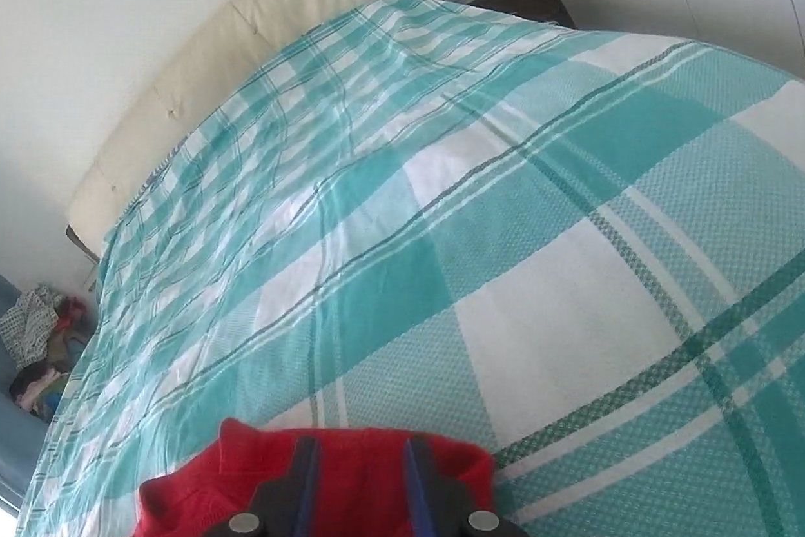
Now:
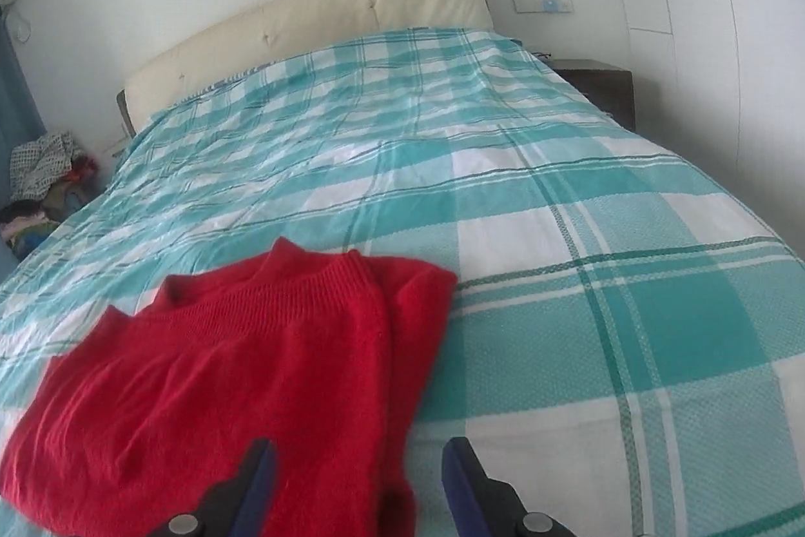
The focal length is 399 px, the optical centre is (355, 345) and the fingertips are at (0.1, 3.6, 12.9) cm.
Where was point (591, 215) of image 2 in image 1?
[665, 213]
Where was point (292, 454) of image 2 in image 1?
out of view
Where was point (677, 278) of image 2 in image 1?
out of view
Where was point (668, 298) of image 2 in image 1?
out of view
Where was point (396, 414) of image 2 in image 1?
out of view
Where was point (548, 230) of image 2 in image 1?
[609, 275]
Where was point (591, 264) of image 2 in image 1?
[717, 344]
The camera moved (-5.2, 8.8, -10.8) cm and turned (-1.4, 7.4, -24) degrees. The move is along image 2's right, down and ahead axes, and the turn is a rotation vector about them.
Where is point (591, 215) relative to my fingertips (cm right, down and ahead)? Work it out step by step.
In image 1: (665, 213)
Lens distortion: too large to triangulate
Depth by eye ~ 23.4 cm
Right of the camera ~ 16.6 cm
Down from the camera ~ -9.2 cm
From the fingertips = (right, down, depth) - fingertips = (16.6, -9.2, 23.4) - (0.1, 3.6, 12.9) = (16.5, -12.8, 10.5) cm
Between the fingers? no
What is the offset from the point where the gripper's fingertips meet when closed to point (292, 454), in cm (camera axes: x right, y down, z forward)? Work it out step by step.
In image 1: out of view, so can't triangulate
Depth by eye ~ 18.5 cm
Right of the camera ~ -3.0 cm
Down from the camera ~ 5.2 cm
From the fingertips = (right, down, depth) - fingertips = (-3.0, 5.2, 18.5) - (0.1, 3.6, 12.9) = (-3.1, 1.6, 5.6) cm
Between the fingers? no
